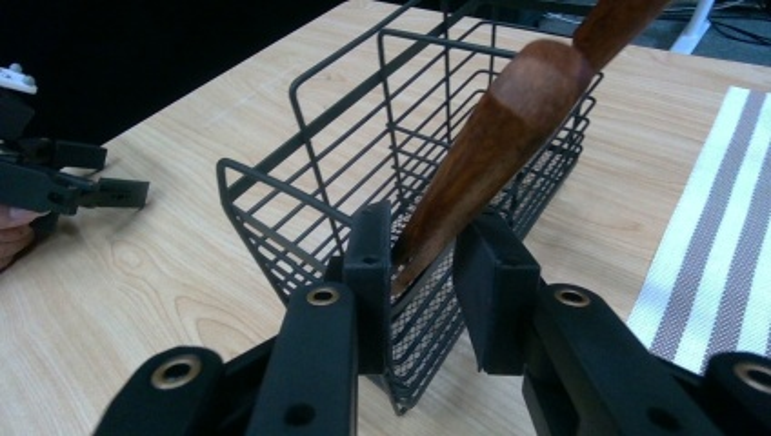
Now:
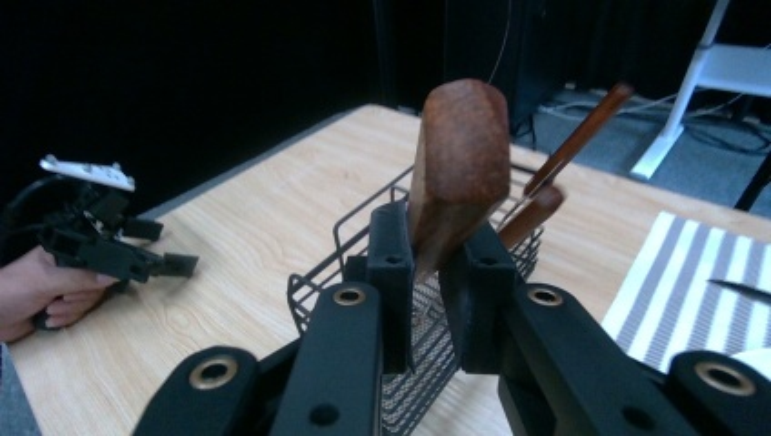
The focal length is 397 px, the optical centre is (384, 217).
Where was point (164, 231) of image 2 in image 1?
[110, 157]
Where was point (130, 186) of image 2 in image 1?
[28, 86]
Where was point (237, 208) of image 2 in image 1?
[197, 124]
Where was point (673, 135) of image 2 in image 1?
[698, 32]
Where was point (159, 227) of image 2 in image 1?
[102, 153]
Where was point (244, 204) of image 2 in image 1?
[206, 119]
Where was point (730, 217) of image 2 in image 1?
out of view
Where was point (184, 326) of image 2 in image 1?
[135, 265]
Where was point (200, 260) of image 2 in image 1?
[153, 187]
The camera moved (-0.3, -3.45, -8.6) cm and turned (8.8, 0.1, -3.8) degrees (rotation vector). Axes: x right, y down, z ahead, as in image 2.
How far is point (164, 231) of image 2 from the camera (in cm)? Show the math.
In image 1: (110, 157)
Lens distortion: small
Without the rotation = (110, 157) rotated by (-8.8, -0.1, 3.8) degrees = (116, 201)
Disparity in x = 116 - 164 = -48 px
Pixels from centre = 116 - 384 = -268 px
Depth = (focal length * move right - pixels from centre * move ahead) / disparity = (397 * (-0.3) - (-268) * (-8.6)) / (-48) = (-119.1 - 2304.8) / (-48) = -2423.9 / (-48) = 50.5 cm
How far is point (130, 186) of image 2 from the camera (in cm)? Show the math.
In image 1: (28, 86)
Lens distortion: small
Without the rotation = (28, 86) rotated by (-8.8, -0.1, 3.8) degrees = (49, 129)
Disparity in x = 49 - 130 = -81 px
Pixels from centre = 49 - 384 = -335 px
Depth = (focal length * move right - pixels from centre * move ahead) / disparity = (397 * (-0.3) - (-335) * (-8.6)) / (-81) = (-119.1 - 2881) / (-81) = -3000.1 / (-81) = 37.0 cm
